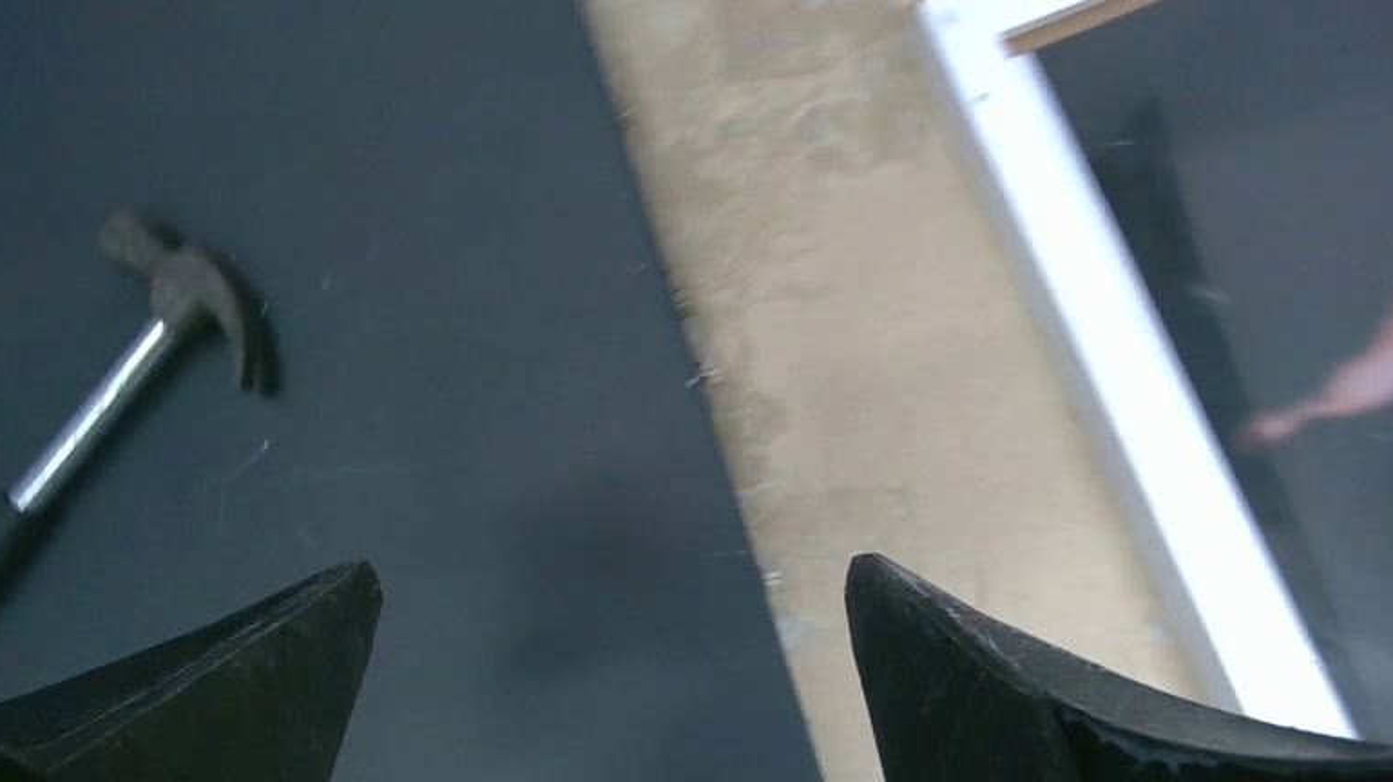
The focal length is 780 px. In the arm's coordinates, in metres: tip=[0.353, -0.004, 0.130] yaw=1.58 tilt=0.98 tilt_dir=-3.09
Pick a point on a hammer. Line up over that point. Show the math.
Hammer: at (196, 299)
Going straight down, the gripper lands at: (636, 568)
Gap right in the picture ≈ -0.124 m
Gap up in the picture ≈ 0.074 m
Picture right, in the arm's axes = (cos(yaw), sin(yaw)) = (cos(1.58), sin(1.58)) = (-0.009, 1.000)
Picture up, in the arm's axes = (-sin(yaw), cos(yaw)) = (-1.000, -0.009)
Move = gap right × picture right + gap up × picture up = -0.124 × (-0.009, 1.000) + 0.074 × (-1.000, -0.009) = (-0.073, -0.125) m
Goal = tip + move = (0.353, -0.004) + (-0.073, -0.125) = (0.280, -0.129) m
Distance to move = √((-0.073)² + (-0.125)²) = 0.145 m
Lined up already (within 0.02 m)? 0.145 ≥ 0.02, so no
